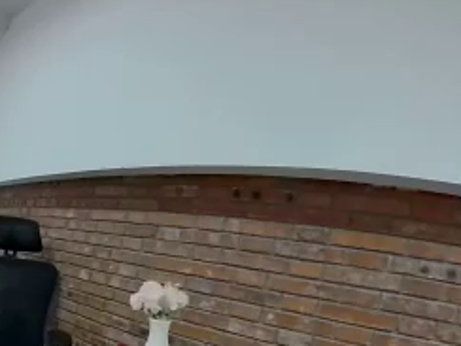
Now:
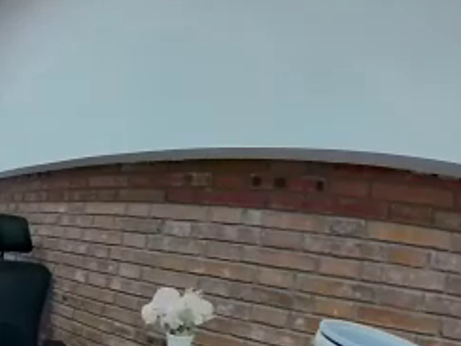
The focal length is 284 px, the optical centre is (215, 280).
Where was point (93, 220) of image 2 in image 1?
[97, 225]
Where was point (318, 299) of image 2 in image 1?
[287, 297]
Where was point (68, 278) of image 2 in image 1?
[74, 276]
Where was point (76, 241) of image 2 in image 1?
[81, 243]
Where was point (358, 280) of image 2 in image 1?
[321, 281]
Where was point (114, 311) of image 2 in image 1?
[112, 305]
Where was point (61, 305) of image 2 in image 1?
[66, 300]
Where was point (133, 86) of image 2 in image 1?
[133, 108]
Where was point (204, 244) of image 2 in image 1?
[191, 248]
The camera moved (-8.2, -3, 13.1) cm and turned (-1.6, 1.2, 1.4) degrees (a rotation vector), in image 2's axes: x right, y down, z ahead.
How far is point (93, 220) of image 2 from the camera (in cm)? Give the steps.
Match in image 1: (97, 225)
Lens distortion: too large to triangulate
Depth ≈ 114.3 cm
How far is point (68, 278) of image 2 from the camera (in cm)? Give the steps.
Match in image 1: (74, 276)
Lens distortion: too large to triangulate
Depth ≈ 121.0 cm
